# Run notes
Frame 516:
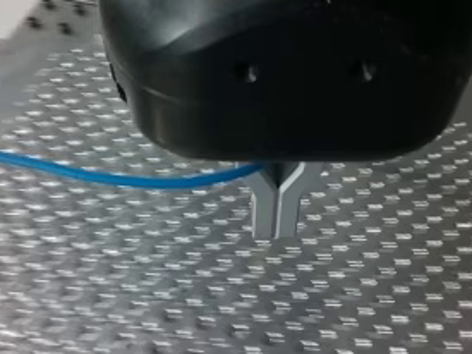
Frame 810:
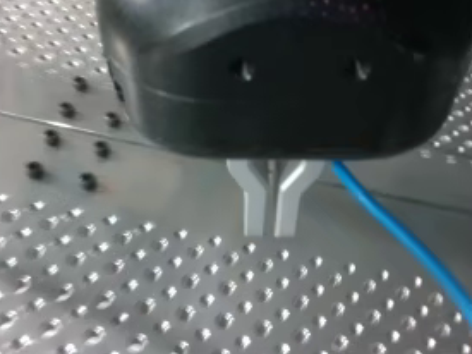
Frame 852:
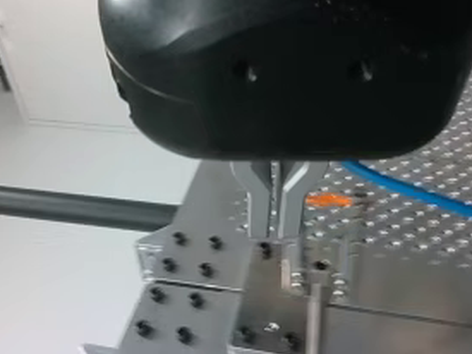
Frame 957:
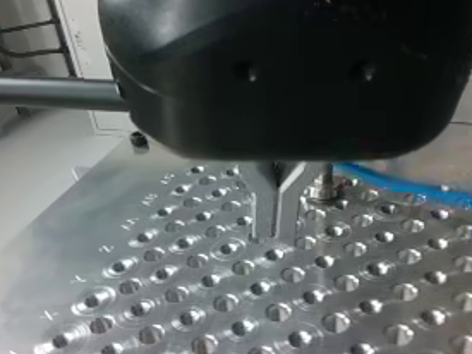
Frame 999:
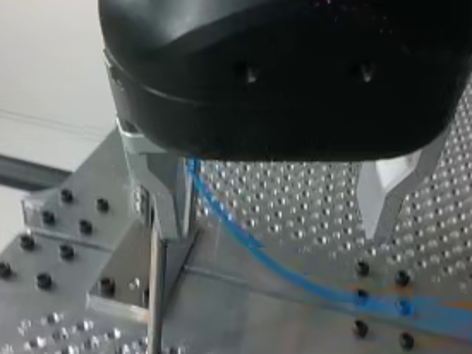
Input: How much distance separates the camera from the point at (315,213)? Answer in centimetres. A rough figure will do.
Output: 45 centimeters.
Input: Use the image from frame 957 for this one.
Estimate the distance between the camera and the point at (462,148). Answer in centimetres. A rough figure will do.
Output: 27 centimeters.
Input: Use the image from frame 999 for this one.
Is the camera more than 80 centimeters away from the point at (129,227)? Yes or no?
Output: No.
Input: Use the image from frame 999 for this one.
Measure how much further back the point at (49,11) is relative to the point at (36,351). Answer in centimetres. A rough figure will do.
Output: 130 centimeters.
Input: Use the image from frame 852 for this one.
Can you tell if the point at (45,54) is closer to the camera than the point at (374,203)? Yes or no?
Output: No.
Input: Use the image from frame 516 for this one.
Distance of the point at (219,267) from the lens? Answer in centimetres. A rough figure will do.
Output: 32 centimeters.
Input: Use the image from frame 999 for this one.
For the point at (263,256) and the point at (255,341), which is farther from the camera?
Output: The point at (263,256).
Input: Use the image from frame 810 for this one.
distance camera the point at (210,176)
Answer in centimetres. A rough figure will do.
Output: 33 centimeters.
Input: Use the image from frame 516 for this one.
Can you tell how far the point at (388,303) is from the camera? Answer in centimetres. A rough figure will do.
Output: 31 centimeters.
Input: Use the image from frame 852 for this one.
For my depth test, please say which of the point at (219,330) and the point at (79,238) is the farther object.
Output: The point at (79,238).
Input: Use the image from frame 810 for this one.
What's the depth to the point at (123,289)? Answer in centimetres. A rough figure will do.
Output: 26 centimeters.
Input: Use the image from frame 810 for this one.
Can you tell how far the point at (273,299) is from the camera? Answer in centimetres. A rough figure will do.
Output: 28 centimeters.
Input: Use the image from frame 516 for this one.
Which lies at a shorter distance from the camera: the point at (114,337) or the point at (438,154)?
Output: The point at (114,337).
